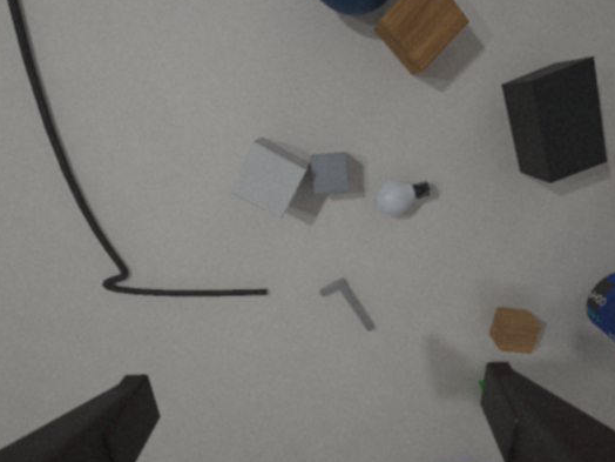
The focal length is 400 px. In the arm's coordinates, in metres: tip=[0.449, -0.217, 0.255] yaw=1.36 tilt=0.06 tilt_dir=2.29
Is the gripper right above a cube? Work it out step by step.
Cube: at (420, 25)
Where the gripper would land: (326, 204)
Offset right in the picture ≈ 0.069 m
Offset up in the picture ≈ 0.127 m
Picture right, in the arm's axes = (cos(yaw), sin(yaw)) = (cos(1.36), sin(1.36)) = (0.209, 0.978)
Picture up, in the arm's axes = (-sin(yaw), cos(yaw)) = (-0.978, 0.209)
Move = offset right × picture right + offset up × picture up = 0.069 × (0.209, 0.978) + 0.127 × (-0.978, 0.209) = (-0.110, 0.094) m
Target = tip + move = (0.449, -0.217) + (-0.110, 0.094) = (0.339, -0.123) m
Length of the move = √((-0.110)² + 0.094²) = 0.145 m
Lined up (within 0.02 m)? 0.145 ≥ 0.02, so no
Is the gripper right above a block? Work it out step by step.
Block: at (330, 173)
Where the gripper would land: (326, 204)
Offset right in the picture ≈ 0.005 m
Offset up in the picture ≈ 0.031 m
Picture right, in the arm's axes = (cos(yaw), sin(yaw)) = (cos(1.36), sin(1.36)) = (0.209, 0.978)
Picture up, in the arm's axes = (-sin(yaw), cos(yaw)) = (-0.978, 0.209)
Move = offset right × picture right + offset up × picture up = 0.005 × (0.209, 0.978) + 0.031 × (-0.978, 0.209) = (-0.029, 0.011) m
Target = tip + move = (0.449, -0.217) + (-0.029, 0.011) = (0.420, -0.206) m
Length of the move = √((-0.029)² + 0.011²) = 0.031 m
Lined up (within 0.02 m)? 0.031 ≥ 0.02, so no
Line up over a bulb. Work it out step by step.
Bulb: at (399, 196)
Where the gripper would land: (326, 204)
Offset right in the picture ≈ 0.059 m
Offset up in the picture ≈ 0.011 m
Picture right, in the arm's axes = (cos(yaw), sin(yaw)) = (cos(1.36), sin(1.36)) = (0.209, 0.978)
Picture up, in the arm's axes = (-sin(yaw), cos(yaw)) = (-0.978, 0.209)
Move = offset right × picture right + offset up × picture up = 0.059 × (0.209, 0.978) + 0.011 × (-0.978, 0.209) = (0.002, 0.060) m
Target = tip + move = (0.449, -0.217) + (0.002, 0.060) = (0.451, -0.157) m
Length of the move = √(0.002² + 0.060²) = 0.060 m
Lined up already (within 0.02 m)? 0.060 ≥ 0.02, so no
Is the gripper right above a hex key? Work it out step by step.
Hex key: at (350, 300)
Where the gripper would land: (326, 204)
Offset right in the picture ≈ 0.018 m
Offset up in the picture ≈ -0.090 m
Picture right, in the arm's axes = (cos(yaw), sin(yaw)) = (cos(1.36), sin(1.36)) = (0.209, 0.978)
Picture up, in the arm's axes = (-sin(yaw), cos(yaw)) = (-0.978, 0.209)
Move = offset right × picture right + offset up × picture up = 0.018 × (0.209, 0.978) + (-0.090) × (-0.978, 0.209) = (0.092, -0.001) m
Target = tip + move = (0.449, -0.217) + (0.092, -0.001) = (0.541, -0.218) m
Length of the move = √(0.092² + (-0.001)²) = 0.092 m
Lined up (within 0.02 m)? 0.092 ≥ 0.02, so no
